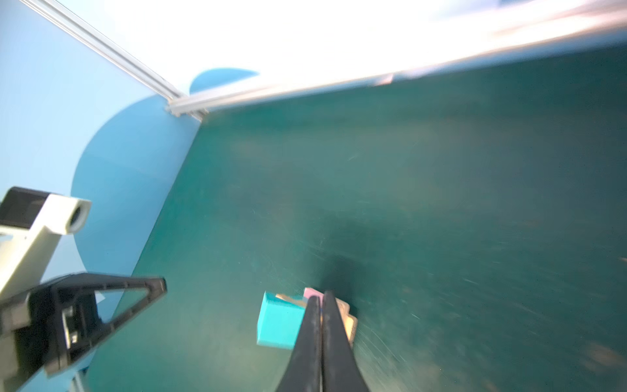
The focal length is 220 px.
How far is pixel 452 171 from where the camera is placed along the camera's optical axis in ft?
0.914

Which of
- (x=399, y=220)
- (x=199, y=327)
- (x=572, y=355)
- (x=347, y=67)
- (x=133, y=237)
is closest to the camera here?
(x=572, y=355)

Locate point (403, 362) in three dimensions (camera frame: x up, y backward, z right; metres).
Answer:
(-0.182, -0.235, 0.094)

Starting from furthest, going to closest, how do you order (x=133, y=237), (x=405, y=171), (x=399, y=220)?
(x=133, y=237) > (x=405, y=171) > (x=399, y=220)

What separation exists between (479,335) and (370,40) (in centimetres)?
35.8

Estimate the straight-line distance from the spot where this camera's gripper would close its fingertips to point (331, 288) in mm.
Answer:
228

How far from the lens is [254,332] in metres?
0.338

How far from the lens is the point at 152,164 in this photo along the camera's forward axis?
0.640 m

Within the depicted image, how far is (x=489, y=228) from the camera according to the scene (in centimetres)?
23.9

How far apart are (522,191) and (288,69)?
37.0 cm

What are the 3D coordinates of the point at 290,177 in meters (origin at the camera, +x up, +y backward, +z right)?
(0.005, -0.421, -0.047)

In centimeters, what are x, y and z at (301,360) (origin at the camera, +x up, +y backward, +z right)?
(-4.8, -6.2, -0.4)

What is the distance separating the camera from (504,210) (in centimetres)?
23.8

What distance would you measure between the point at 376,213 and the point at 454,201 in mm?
96

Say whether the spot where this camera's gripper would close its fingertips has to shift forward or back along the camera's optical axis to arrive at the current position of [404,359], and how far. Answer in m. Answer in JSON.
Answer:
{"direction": "forward", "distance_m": 0.141}

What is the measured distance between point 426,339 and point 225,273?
0.339 metres

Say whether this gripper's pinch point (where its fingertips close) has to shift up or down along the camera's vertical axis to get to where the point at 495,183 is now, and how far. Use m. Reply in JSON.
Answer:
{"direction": "up", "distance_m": 0.046}

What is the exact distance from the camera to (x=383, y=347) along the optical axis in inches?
9.79

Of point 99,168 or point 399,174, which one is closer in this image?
point 399,174

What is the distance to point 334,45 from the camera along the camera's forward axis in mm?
366

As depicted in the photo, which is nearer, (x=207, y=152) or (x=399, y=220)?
(x=399, y=220)

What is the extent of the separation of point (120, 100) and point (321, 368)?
771 mm

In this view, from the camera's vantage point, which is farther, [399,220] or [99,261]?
[99,261]

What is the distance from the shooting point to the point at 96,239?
55.8 centimetres

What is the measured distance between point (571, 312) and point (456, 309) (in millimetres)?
86

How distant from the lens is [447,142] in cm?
29.6

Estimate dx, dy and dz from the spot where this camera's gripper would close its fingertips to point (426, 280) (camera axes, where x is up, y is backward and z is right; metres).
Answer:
(-0.057, -0.157, 0.128)
